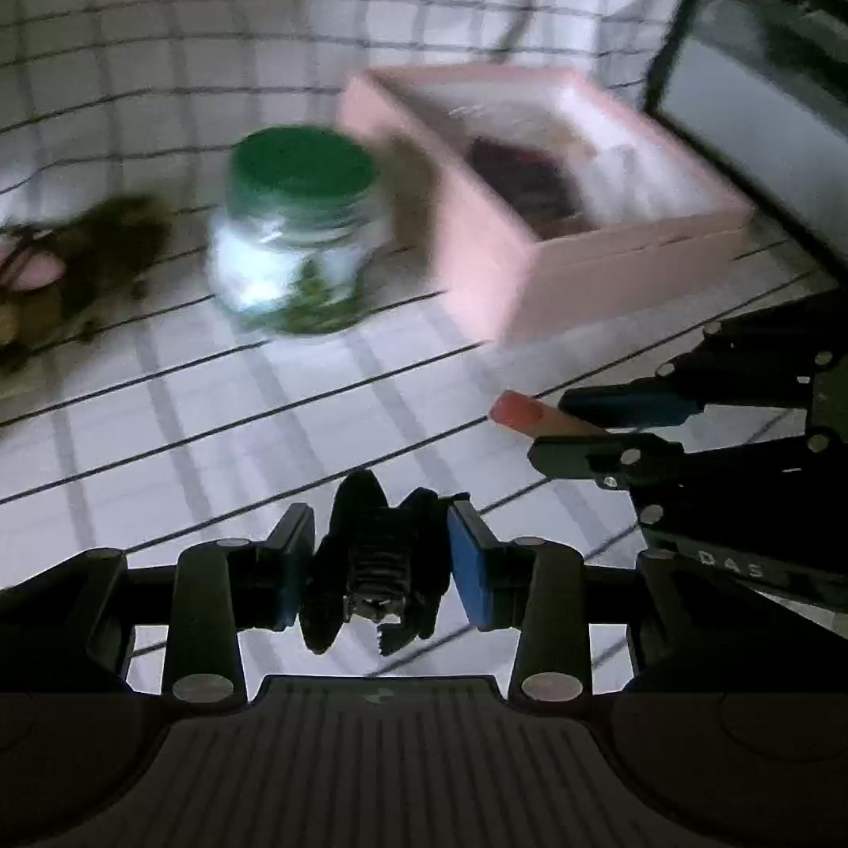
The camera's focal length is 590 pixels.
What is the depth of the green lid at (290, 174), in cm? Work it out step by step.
True size ≈ 5.8 cm
Edges: (230, 169), (373, 182)
Size in pixels = sqrt((373 - 230)^2 + (182 - 169)^2) = 144 px
Depth = focal length * true size / size in pixels = 590 * 5.8 / 144 = 23.8 cm
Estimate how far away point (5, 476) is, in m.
0.211
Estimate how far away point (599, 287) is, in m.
0.288
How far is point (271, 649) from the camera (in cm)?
18.7
